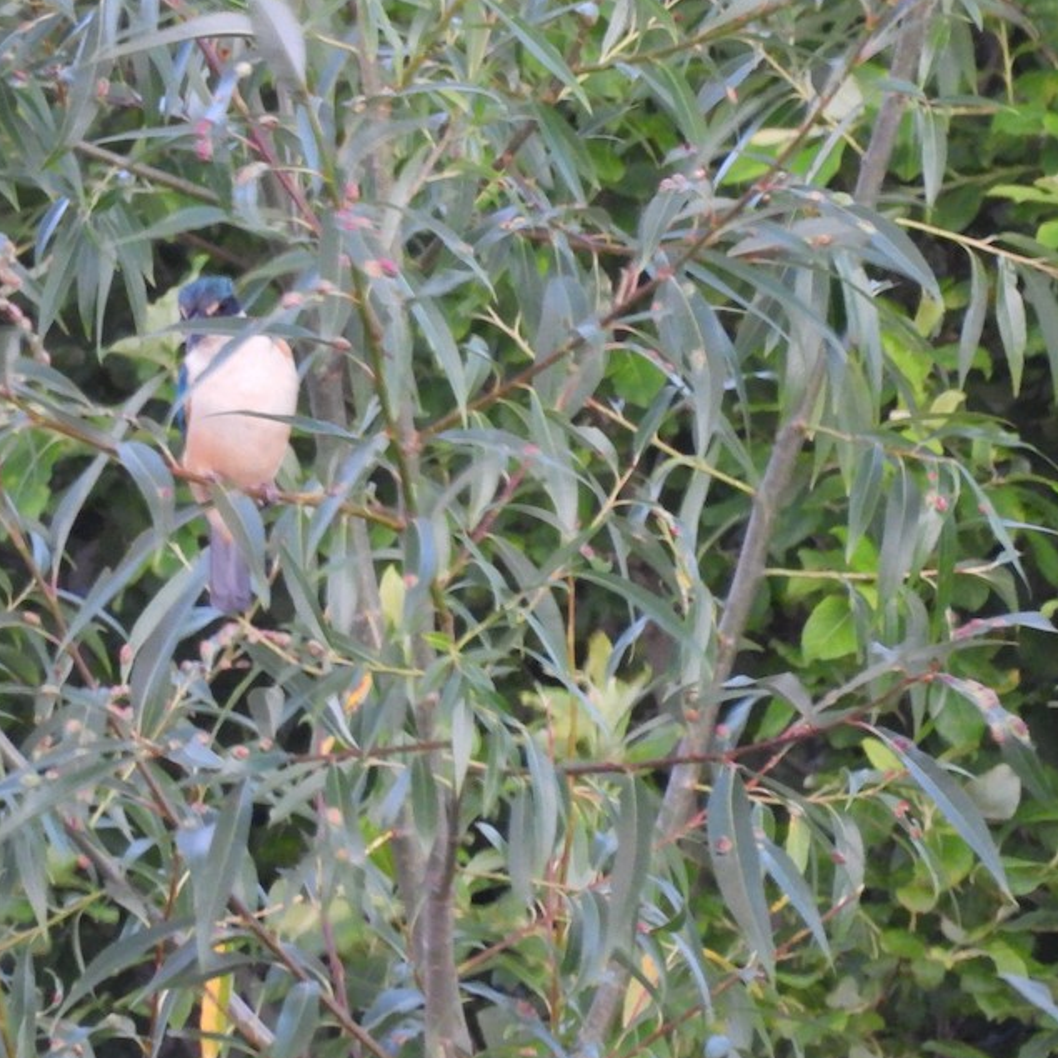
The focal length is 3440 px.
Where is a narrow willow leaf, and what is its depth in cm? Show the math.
Position in the image: (740, 865)
Endpoints: (720, 767), (770, 977)
Size in the image = √((770 - 720)² + (977 - 767)²) = 216 px
Physical size ≈ 10.8 cm
Distance from the camera = focal length · physical size / size in the image = 3440 · 10.8 / 216 = 172.0 cm
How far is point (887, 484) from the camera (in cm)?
191.9
